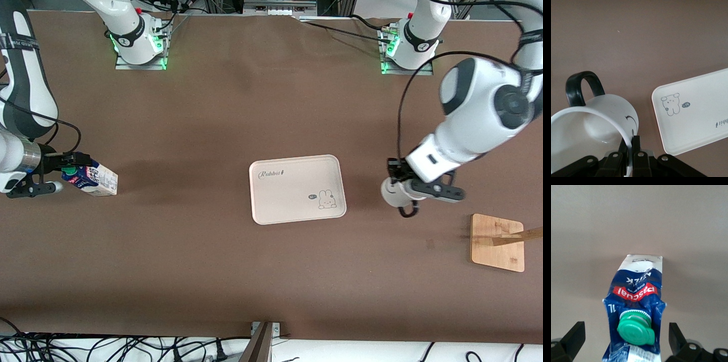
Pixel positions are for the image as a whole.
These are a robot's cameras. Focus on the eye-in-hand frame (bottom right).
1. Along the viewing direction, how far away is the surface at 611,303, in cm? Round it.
13 cm
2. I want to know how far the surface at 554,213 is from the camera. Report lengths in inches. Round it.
11 in
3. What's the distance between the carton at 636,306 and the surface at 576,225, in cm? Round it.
24 cm
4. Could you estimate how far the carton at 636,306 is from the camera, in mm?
135 mm
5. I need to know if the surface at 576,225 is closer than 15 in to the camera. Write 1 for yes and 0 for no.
1
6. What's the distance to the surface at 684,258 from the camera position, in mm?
297 mm
